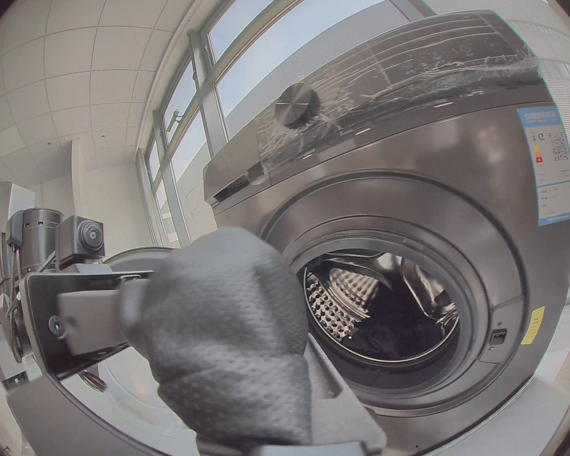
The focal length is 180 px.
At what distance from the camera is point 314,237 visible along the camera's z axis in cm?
24.5

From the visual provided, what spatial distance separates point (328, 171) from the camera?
0.20 metres

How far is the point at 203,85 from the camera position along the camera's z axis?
1211 mm

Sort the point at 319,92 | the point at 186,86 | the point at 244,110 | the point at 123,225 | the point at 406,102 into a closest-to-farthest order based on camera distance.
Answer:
the point at 406,102 < the point at 319,92 < the point at 244,110 < the point at 186,86 < the point at 123,225

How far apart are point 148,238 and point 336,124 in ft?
13.27

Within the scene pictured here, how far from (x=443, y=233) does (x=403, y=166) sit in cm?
8.0

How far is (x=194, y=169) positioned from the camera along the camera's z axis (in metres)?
1.82

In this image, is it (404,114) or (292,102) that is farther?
(292,102)

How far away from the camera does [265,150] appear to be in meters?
0.24

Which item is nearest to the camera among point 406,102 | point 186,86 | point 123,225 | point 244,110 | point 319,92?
point 406,102

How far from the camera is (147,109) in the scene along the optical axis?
6.596 ft

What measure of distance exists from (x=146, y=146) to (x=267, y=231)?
4.16 metres

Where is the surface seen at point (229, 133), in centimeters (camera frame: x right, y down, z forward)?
(-44.9, -76.8, 129.9)

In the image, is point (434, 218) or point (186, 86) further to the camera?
point (186, 86)

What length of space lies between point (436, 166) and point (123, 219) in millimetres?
4258

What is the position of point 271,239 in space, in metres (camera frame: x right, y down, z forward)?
(-0.022, 0.019, 0.295)

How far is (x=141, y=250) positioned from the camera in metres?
0.26

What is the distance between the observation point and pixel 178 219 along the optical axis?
226.9cm

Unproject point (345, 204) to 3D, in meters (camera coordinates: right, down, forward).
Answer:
(0.071, -0.028, 0.203)

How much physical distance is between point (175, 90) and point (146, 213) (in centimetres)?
238.7

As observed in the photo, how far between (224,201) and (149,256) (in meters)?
0.18

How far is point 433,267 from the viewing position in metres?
0.15
